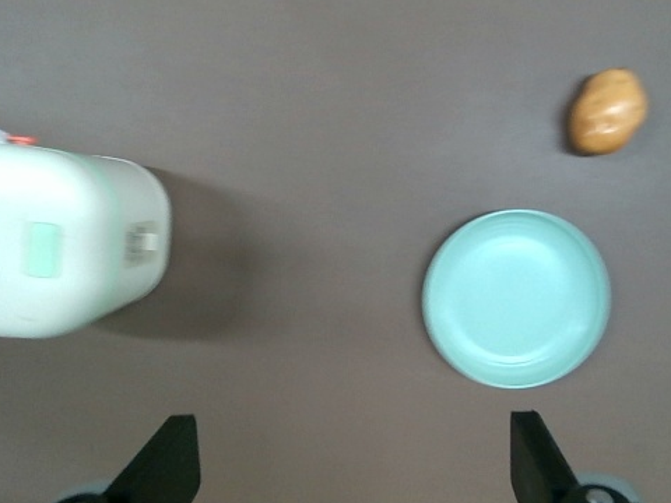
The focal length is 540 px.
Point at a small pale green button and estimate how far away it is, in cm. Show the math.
Location: (44, 236)
Edge pixels: (42, 277), (46, 224)
Size in pixels = sqrt((46 - 42)^2 + (277 - 224)^2) = 53 px
Physical size: about 4.3 cm
Depth = focal length * physical size / size in pixels = 540 * 4.3 / 53 = 43.8 cm
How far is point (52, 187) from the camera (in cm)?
43.0
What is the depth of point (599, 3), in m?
0.590
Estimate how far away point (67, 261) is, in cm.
43.4
